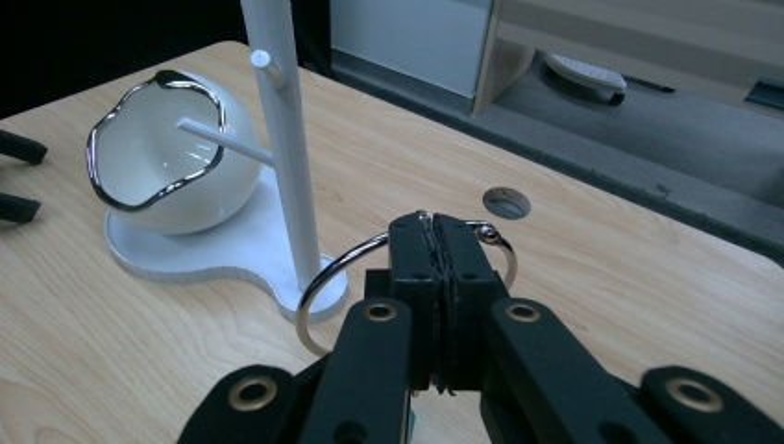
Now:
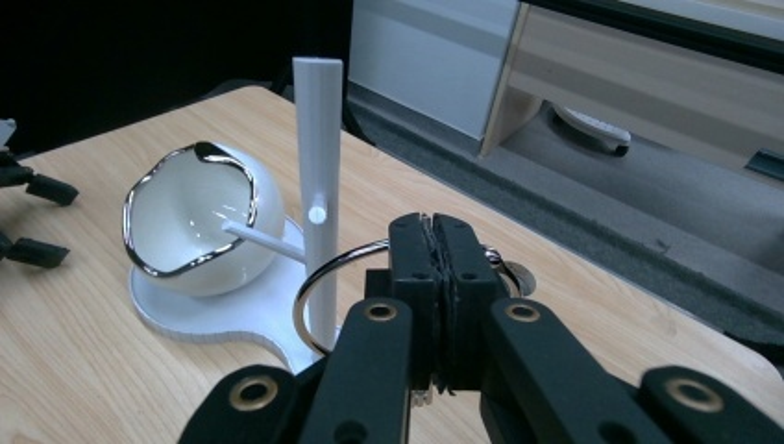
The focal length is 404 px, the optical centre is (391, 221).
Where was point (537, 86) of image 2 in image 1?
[526, 35]
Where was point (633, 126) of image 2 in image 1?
[628, 68]
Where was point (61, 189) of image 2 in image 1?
[28, 146]
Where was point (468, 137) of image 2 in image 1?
[460, 97]
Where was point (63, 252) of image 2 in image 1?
[34, 205]
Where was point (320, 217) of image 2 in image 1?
[264, 59]
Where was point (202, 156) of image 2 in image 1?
[164, 83]
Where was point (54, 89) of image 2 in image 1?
[28, 73]
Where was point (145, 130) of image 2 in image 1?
[115, 89]
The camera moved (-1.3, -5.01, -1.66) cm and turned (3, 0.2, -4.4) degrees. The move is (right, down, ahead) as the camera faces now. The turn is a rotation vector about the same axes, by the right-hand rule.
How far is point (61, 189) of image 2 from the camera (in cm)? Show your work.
Match in image 1: (28, 146)
Lens distortion: small
Without the rotation = (28, 146) rotated by (-3, -0.2, 4.4) degrees = (35, 140)
Parallax in y = 140 - 189 = -49 px
Pixels from centre = 140 - 221 = -81 px
Depth = (focal length * move down - pixels from centre * move ahead) / parallax = (404 * (-5.01) - (-81) * (-1.66)) / (-49) = (-2024.04 - 134.46) / (-49) = -2158.5 / (-49) = 44.1 cm
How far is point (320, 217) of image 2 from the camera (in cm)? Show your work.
Match in image 1: (264, 59)
Lens distortion: small
Without the rotation = (264, 59) rotated by (-3, -0.2, 4.4) degrees = (277, 74)
Parallax in y = 74 - 217 = -143 px
Pixels from centre = 74 - 221 = -147 px
Depth = (focal length * move down - pixels from centre * move ahead) / parallax = (404 * (-5.01) - (-147) * (-1.66)) / (-143) = (-2024.04 - 244.02) / (-143) = -2268.06 / (-143) = 15.9 cm
